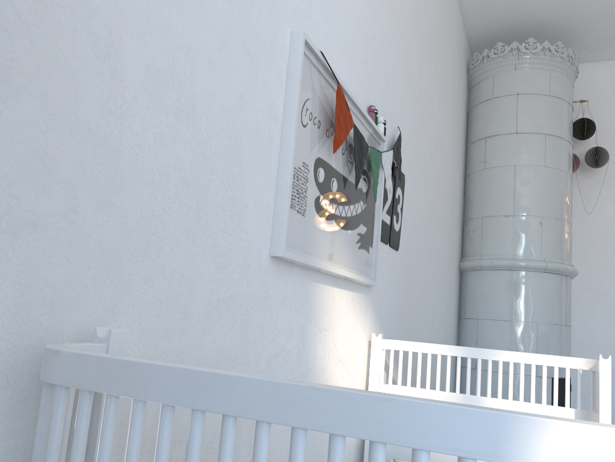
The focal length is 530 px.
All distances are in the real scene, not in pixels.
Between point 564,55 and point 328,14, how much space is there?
9.15ft

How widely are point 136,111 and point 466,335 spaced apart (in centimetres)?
316

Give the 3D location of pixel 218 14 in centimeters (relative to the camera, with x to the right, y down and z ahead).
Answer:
(-15, -37, 90)

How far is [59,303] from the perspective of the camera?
0.61m

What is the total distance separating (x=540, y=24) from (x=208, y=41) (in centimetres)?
339

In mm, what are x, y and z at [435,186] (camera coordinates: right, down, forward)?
(662, -255, 2764)

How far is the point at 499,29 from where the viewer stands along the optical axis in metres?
3.67

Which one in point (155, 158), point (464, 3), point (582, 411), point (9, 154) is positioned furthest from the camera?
point (464, 3)

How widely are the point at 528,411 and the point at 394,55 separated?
129cm

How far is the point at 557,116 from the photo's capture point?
349 cm

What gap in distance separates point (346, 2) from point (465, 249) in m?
2.49

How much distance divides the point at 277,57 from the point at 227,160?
0.99ft

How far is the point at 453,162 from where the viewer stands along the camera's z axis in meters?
3.32

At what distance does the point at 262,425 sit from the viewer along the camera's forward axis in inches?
16.3

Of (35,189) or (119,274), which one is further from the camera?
(119,274)

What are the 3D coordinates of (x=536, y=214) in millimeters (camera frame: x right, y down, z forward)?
(1445, -132, 3360)

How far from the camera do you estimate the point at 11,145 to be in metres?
0.55

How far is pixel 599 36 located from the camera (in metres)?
3.65

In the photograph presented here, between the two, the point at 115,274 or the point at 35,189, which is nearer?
the point at 35,189

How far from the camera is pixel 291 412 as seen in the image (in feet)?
1.32

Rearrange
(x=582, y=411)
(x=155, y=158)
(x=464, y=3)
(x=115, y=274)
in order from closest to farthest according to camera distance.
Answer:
(x=115, y=274) < (x=155, y=158) < (x=582, y=411) < (x=464, y=3)

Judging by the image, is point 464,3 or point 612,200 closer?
point 464,3

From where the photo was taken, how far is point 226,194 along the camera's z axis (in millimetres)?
930
